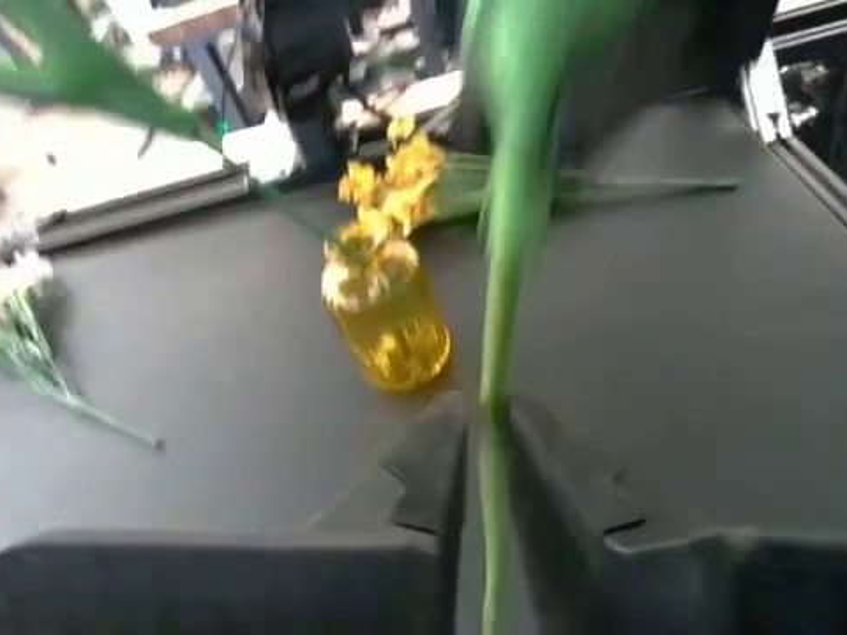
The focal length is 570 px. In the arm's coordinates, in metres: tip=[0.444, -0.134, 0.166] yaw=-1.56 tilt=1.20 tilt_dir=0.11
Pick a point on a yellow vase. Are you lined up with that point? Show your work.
Yellow vase: pixel (376, 291)
Going straight down, the gripper lands: below the image
Error right in the image ≈ -0.069 m
Error up in the image ≈ 0.174 m
Image right, in the arm's axes = (cos(yaw), sin(yaw)) = (cos(-1.56), sin(-1.56)) = (0.011, -1.000)
Image up, in the arm's axes = (-sin(yaw), cos(yaw)) = (1.000, 0.011)
Move = error right × image right + error up × image up = -0.069 × (0.011, -1.000) + 0.174 × (1.000, 0.011) = (0.173, 0.071) m
Target = tip + move = (0.444, -0.134) + (0.173, 0.071) = (0.617, -0.063) m
Distance to move = √(0.173² + 0.071²) = 0.187 m
Lined up (within 0.02 m)? 0.187 ≥ 0.02, so no
